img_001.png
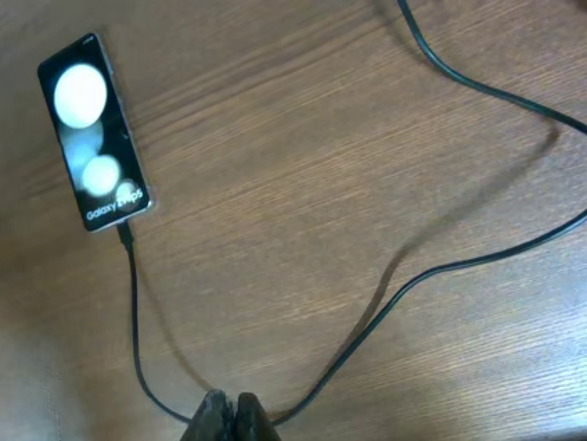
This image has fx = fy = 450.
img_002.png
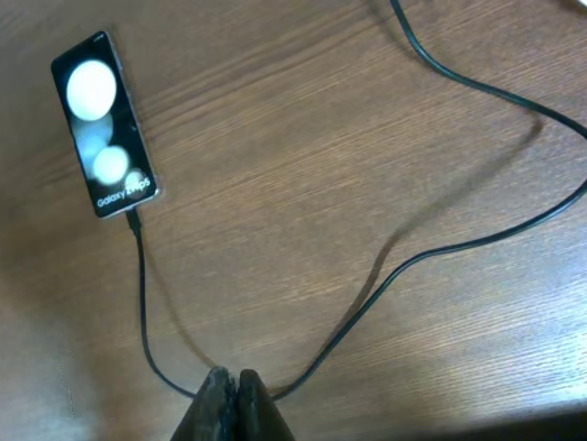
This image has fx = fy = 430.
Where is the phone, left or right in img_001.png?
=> Left.
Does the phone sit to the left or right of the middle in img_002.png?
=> Left.
